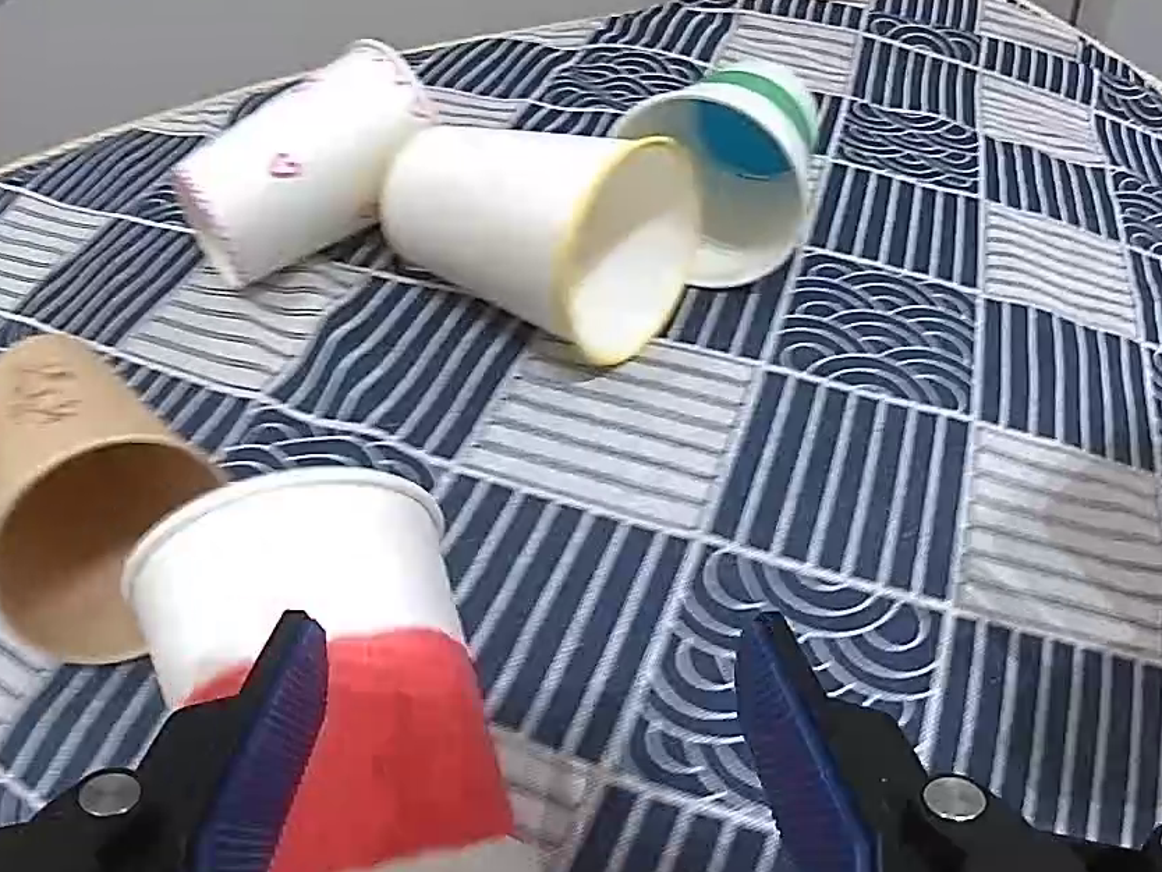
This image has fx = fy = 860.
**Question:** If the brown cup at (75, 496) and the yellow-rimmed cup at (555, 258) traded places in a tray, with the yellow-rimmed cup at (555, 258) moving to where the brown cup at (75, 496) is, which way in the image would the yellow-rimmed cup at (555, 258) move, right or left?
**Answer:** left

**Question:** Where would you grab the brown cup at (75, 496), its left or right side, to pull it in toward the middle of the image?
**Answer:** right

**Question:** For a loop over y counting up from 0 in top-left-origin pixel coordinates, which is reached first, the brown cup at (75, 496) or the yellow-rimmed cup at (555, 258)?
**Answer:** the yellow-rimmed cup

